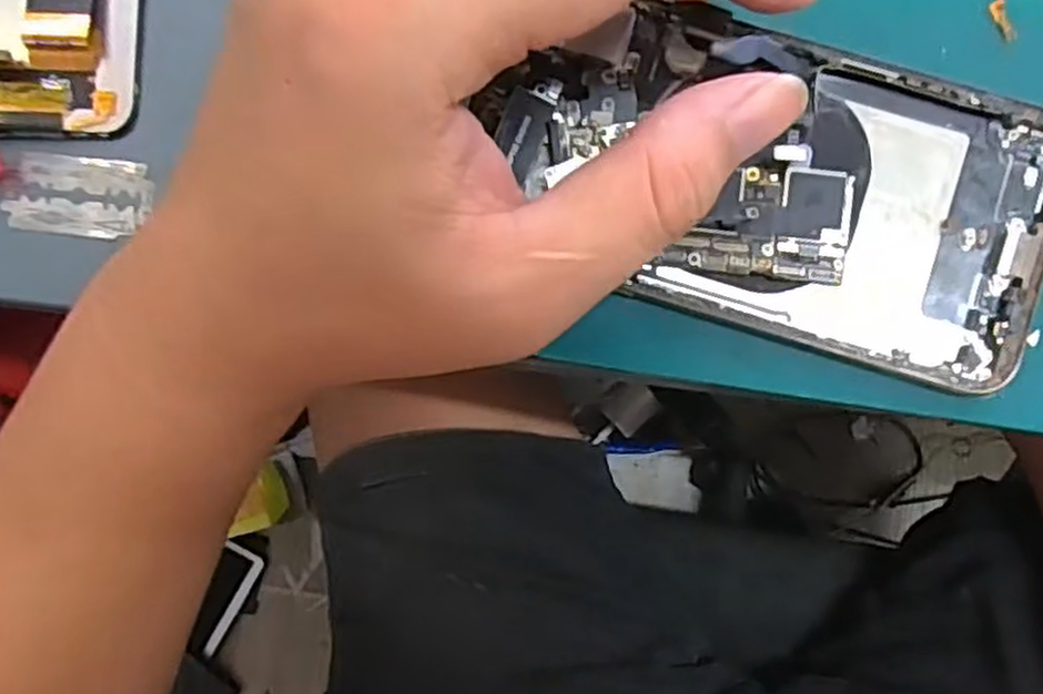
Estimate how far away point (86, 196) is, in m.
0.220
